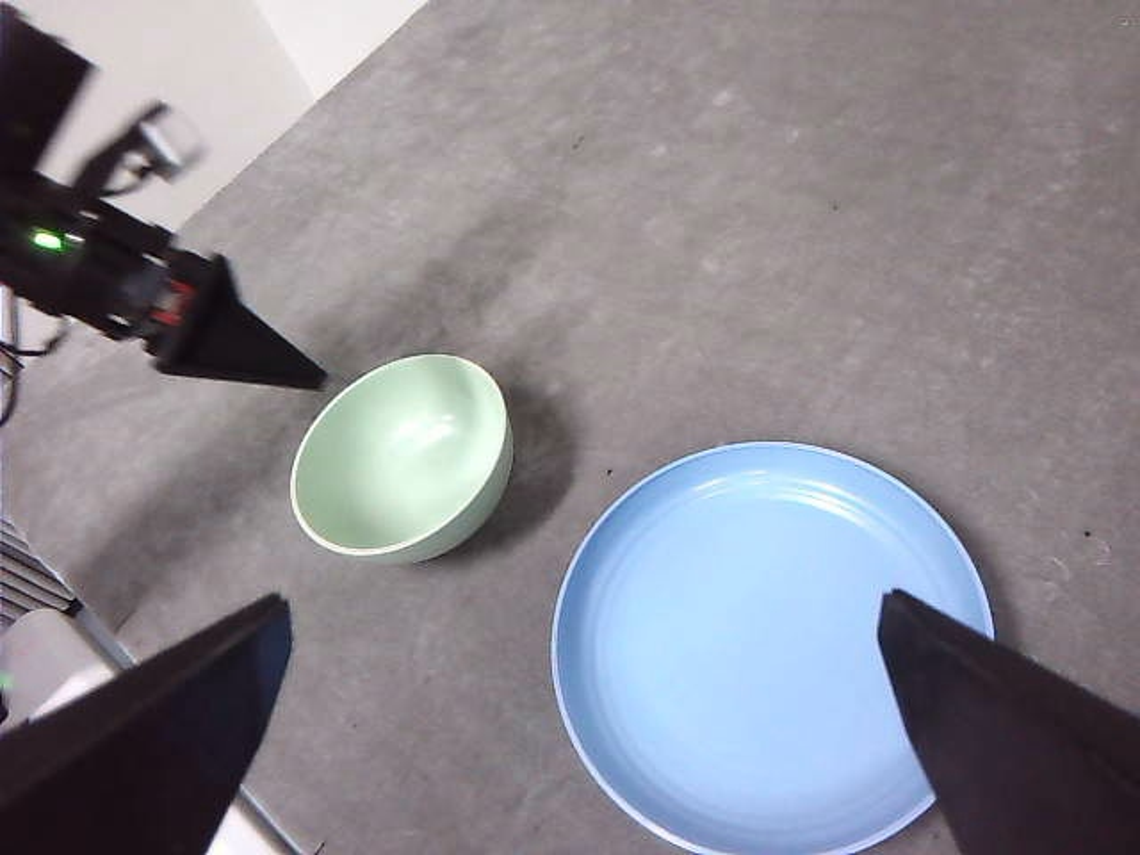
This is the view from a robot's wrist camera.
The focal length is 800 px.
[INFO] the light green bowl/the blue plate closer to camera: the blue plate
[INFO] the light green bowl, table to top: 5.2 centimetres
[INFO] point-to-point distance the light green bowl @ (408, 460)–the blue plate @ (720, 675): 24.5 centimetres
